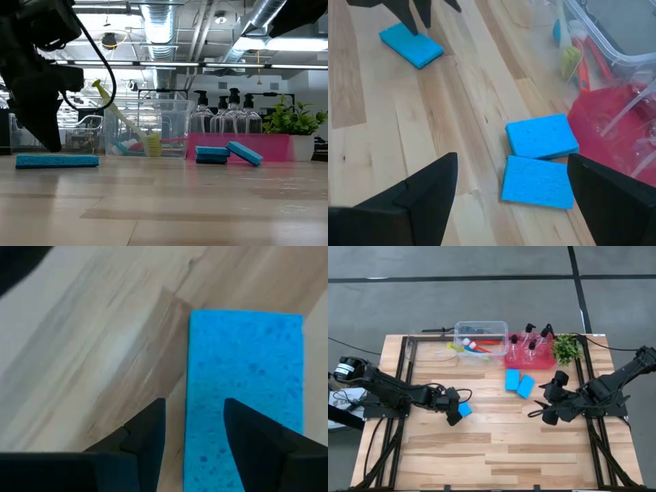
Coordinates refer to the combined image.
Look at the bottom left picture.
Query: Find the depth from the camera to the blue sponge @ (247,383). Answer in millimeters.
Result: ~115 mm
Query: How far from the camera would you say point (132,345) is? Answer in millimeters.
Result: ~136 mm
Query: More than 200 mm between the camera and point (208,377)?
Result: no
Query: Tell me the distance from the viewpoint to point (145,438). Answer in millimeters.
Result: ~67 mm
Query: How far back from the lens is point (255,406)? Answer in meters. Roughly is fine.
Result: ~0.11 m
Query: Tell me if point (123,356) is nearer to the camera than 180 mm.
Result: yes
